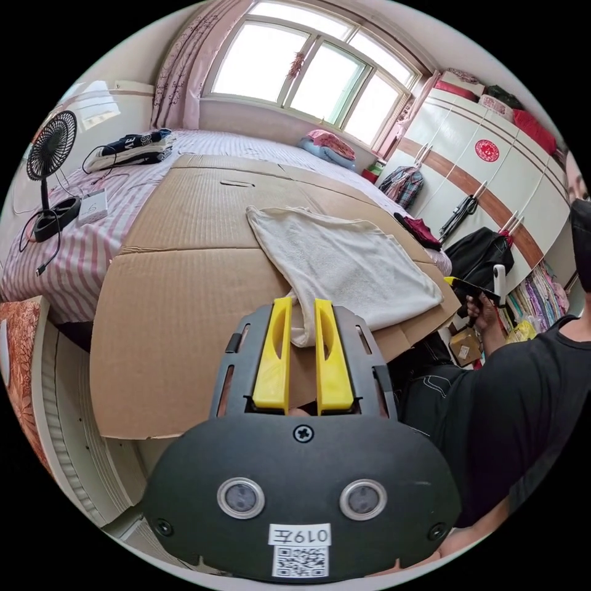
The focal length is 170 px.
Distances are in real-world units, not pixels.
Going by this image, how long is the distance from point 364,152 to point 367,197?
2.906 metres

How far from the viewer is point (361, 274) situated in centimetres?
54.2

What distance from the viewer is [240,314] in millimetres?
318

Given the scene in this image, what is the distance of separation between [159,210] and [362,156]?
448.5 cm

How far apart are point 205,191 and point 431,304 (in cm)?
105.9

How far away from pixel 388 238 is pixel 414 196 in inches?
117.10

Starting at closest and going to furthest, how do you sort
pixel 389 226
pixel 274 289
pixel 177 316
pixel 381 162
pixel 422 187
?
pixel 177 316 → pixel 274 289 → pixel 389 226 → pixel 422 187 → pixel 381 162

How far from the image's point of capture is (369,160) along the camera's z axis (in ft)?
10.275

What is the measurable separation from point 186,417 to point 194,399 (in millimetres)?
31

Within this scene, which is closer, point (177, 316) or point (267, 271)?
point (177, 316)

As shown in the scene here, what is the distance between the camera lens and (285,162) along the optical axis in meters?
1.402

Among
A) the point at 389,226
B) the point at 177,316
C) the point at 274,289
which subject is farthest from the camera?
the point at 389,226

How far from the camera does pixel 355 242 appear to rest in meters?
0.670

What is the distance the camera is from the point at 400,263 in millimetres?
739

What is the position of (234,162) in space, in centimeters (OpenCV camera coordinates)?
(-42.3, -90.6, 87.4)

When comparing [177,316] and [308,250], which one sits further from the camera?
[308,250]

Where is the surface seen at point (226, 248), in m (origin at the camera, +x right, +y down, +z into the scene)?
(-0.183, -0.134, 0.408)

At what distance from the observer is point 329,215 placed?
0.752m

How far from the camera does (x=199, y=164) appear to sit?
2.395 feet

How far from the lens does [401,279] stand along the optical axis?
64.8 centimetres

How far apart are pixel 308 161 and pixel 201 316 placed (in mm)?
2318

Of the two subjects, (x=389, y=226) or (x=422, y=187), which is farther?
(x=422, y=187)

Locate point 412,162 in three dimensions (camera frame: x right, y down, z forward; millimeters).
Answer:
(2356, -2849, 2393)
